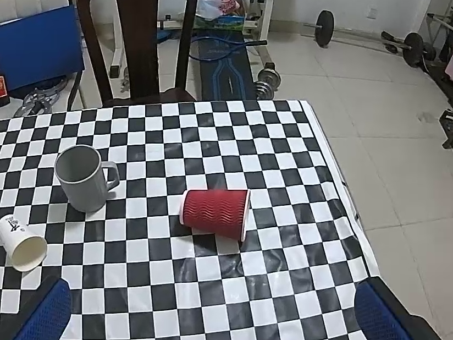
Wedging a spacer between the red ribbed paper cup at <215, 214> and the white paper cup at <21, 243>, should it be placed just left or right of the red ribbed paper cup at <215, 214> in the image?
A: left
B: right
A
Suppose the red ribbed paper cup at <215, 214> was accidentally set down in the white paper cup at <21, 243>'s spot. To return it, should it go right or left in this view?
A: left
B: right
B
